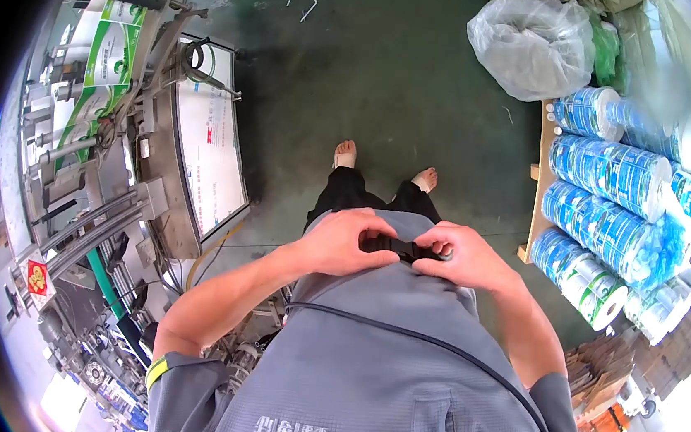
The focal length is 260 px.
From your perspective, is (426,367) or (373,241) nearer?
(426,367)

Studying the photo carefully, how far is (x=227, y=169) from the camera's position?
46.01 inches

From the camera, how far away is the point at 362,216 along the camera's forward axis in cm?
34.2

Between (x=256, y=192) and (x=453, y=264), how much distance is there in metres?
1.417

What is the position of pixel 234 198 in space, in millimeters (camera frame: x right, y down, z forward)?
(-581, -92, 1241)

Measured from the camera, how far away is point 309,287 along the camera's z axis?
36.1 centimetres

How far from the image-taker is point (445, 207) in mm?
1450

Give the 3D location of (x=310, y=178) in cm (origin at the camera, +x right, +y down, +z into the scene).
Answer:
(-20.4, -21.9, 146.0)

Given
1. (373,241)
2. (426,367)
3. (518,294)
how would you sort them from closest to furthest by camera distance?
(426,367) → (518,294) → (373,241)

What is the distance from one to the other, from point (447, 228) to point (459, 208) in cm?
122.0

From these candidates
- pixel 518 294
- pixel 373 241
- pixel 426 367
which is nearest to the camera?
pixel 426 367

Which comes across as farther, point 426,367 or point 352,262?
point 352,262

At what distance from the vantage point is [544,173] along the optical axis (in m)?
1.145

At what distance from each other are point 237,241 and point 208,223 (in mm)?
671

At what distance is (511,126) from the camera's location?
1177 mm

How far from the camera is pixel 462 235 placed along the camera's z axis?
316 mm

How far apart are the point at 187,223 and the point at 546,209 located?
6.100ft

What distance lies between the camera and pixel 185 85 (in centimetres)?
78.9

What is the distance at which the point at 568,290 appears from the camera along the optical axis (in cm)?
93.1

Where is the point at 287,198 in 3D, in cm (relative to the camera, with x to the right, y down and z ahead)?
(-34.4, -10.7, 149.4)

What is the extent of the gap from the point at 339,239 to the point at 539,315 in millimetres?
307

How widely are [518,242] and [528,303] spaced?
58.85 inches
